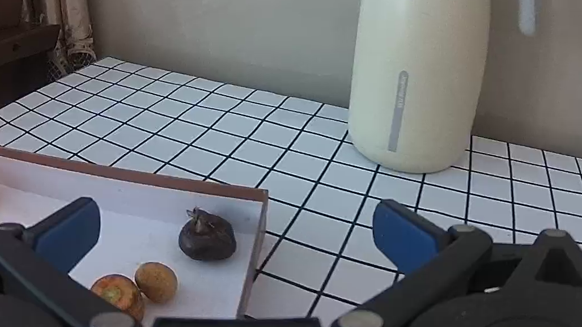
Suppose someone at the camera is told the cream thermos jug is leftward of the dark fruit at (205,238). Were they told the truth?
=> no
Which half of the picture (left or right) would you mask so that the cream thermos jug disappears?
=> right
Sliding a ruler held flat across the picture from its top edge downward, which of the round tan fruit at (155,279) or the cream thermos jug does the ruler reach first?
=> the cream thermos jug
